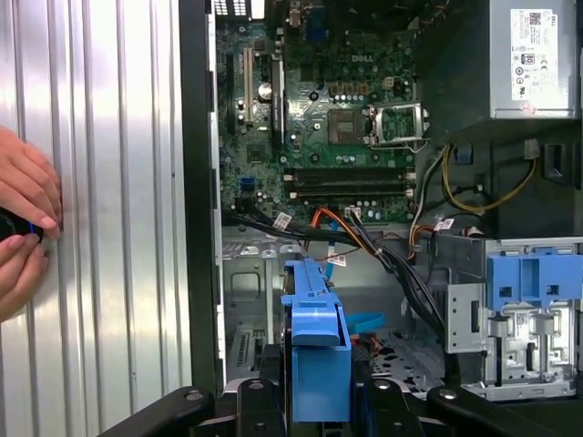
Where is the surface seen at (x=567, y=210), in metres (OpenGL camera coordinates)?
(0.273, 0.012, -0.351)

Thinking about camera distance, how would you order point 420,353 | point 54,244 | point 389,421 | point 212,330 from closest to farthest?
point 389,421 < point 212,330 < point 420,353 < point 54,244

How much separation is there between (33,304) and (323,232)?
1.207 ft

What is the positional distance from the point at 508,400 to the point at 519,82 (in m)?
0.279

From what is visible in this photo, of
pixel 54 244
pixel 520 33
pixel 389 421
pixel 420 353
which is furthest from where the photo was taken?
pixel 54 244

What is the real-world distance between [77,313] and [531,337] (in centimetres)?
49.3

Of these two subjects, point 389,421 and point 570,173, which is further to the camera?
point 570,173

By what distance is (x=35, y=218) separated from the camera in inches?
15.15

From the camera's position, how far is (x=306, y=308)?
0.140m

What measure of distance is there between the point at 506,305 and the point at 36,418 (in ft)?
1.795

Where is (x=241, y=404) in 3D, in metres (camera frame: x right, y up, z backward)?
(-0.013, -0.051, -0.100)

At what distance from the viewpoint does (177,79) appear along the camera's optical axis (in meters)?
0.441

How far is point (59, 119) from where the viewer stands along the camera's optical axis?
0.433 metres

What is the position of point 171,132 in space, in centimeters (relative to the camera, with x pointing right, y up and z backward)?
(-14.4, 11.1, -44.3)

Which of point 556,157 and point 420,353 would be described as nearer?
point 556,157

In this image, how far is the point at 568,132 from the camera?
1.097 feet

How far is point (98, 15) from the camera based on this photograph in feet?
1.414

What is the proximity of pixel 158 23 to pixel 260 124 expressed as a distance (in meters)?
0.178

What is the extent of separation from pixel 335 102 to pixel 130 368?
1.371 feet

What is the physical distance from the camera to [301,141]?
1.438 ft

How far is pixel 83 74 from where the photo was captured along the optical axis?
0.432 m

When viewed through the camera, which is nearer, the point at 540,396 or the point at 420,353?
the point at 540,396

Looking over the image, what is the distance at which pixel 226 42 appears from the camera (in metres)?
0.425
